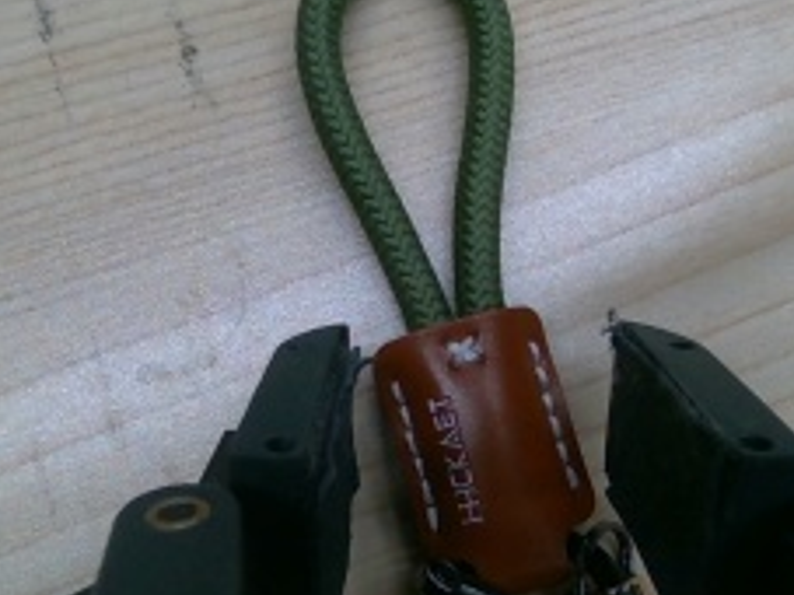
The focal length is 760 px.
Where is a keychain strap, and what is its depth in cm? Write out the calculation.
Location: (390, 229)
Edges: (316, 126), (508, 126)
Size in pixels = 508 - 316 = 192 px
True size ≈ 2.9 cm
Distance = focal length * true size / size in pixels = 760 * 2.9 / 192 = 11.5 cm
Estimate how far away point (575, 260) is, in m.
0.120
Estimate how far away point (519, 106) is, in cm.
12.2
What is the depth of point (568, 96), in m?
0.122
